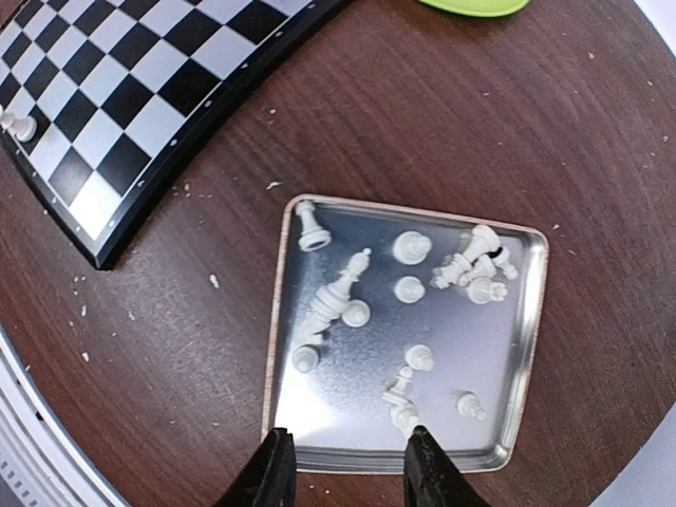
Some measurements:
Between the surface at (511, 470) and the surface at (116, 270), the distance is 31.7 centimetres.
Measured in 3D, the distance from the surface at (601, 226) to the surface at (120, 427) is 38.7 centimetres.
The camera's distance to the surface at (601, 226) comes out to 22.8 centimetres.
The camera is separated from the surface at (439, 128) by 22.1 centimetres.
The camera is separated from the surface at (626, 142) by 23.4 centimetres.
